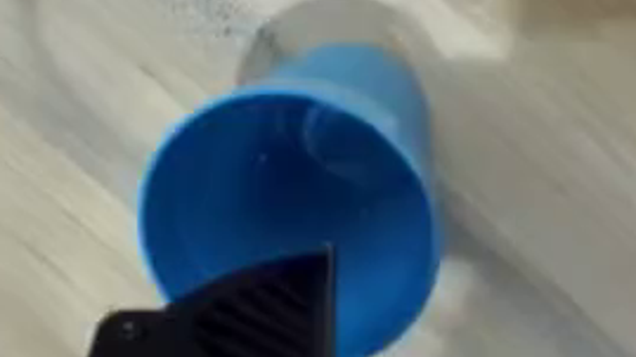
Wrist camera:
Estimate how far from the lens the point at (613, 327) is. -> approximately 313 millimetres
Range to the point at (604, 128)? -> approximately 289 millimetres
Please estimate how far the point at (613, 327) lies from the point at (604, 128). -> approximately 76 millimetres
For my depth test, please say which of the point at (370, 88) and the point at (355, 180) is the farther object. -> the point at (355, 180)
